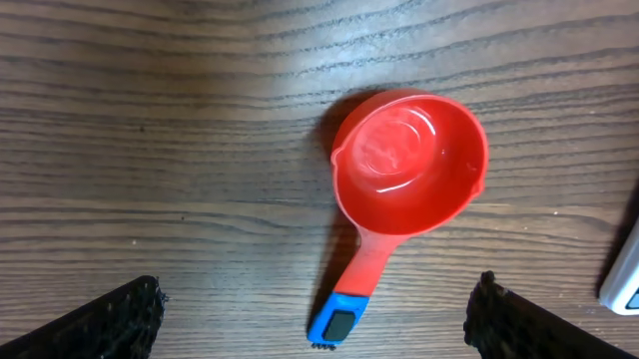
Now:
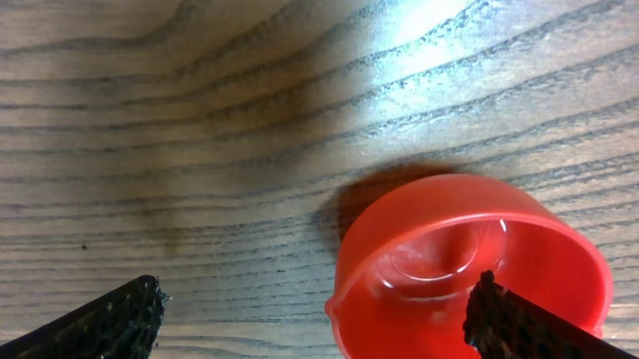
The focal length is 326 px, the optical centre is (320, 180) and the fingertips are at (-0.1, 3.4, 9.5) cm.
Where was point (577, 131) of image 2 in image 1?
[479, 80]
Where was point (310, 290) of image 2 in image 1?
[305, 179]
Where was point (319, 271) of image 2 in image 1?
[313, 163]
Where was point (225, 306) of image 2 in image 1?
[241, 188]
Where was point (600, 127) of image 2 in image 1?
[491, 79]
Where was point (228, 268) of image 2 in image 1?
[248, 156]
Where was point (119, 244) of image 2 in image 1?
[169, 129]
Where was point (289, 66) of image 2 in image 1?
[313, 12]
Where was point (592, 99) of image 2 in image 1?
[488, 61]
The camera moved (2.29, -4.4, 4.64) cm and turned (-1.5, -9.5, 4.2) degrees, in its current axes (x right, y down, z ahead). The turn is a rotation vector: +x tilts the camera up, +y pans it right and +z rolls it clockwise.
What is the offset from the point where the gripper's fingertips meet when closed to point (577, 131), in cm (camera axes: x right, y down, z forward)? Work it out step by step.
Same point in image 1: (479, 80)
Lens distortion: small
Corrected for the turn = (479, 80) rotated by (1.5, 9.5, -4.2) degrees = (545, 45)
Parallax in y = 45 − 131 = -86 px
Pixels from centre = 45 − 180 = -135 px
Depth = (focal length × move down − pixels from centre × move ahead) ÷ parallax = (326 × (-4.4) − (-135) × 4.64) ÷ (-86) = (-1434.4 − (-626.4)) ÷ (-86) = -808 ÷ (-86) = 9.4 cm
Right of the camera = (x − centre x) × depth ÷ focal length = (577 − 320) × 9.4 ÷ 326 = 7.4 cm
Down from the camera = (y − centre y) × depth ÷ focal length = (131 − 180) × 9.4 ÷ 326 = -1.4 cm
From the fingertips = (right, down, depth) − fingertips = (7.4, -1.4, 9.4) − (-0.1, 3.4, 9.5) = (7.5, -4.8, -0.1) cm
Is that point where the fingertips would close? no
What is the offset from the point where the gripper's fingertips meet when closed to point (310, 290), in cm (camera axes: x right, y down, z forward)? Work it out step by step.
Same point in image 1: (305, 179)
Lens distortion: small
Corrected for the turn = (305, 179) rotated by (1.5, 9.5, -4.2) degrees = (359, 170)
Parallax in y = 170 − 290 = -120 px
Pixels from centre = 170 − 180 = -10 px
Depth = (focal length × move down − pixels from centre × move ahead) ÷ parallax = (326 × (-4.4) − (-10) × 4.64) ÷ (-120) = (-1434.4 − (-46.4)) ÷ (-120) = -1388 ÷ (-120) = 11.6 cm
Right of the camera = (x − centre x) × depth ÷ focal length = (310 − 320) × 11.6 ÷ 326 = -0.4 cm
Down from the camera = (y − centre y) × depth ÷ focal length = (290 − 180) × 11.6 ÷ 326 = 3.9 cm
From the fingertips = (right, down, depth) − fingertips = (-0.4, 3.9, 11.6) − (-0.1, 3.4, 9.5) = (-0.3, 0.5, 2.1) cm
Is that point where the fingertips would close? no
